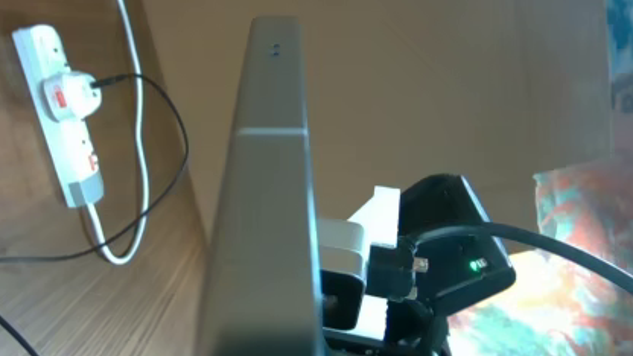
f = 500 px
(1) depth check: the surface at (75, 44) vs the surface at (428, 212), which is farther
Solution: the surface at (75, 44)
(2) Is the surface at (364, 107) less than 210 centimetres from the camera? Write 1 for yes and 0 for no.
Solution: 1
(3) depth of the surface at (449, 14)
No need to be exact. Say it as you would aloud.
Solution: eighty-six centimetres
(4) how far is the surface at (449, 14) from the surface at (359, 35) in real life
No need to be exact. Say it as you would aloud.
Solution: fifteen centimetres
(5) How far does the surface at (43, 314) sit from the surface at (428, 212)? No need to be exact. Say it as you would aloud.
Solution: forty centimetres
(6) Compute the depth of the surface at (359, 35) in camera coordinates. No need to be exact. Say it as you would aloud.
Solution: eighty-eight centimetres
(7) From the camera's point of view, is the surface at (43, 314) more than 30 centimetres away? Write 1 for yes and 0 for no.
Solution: 1
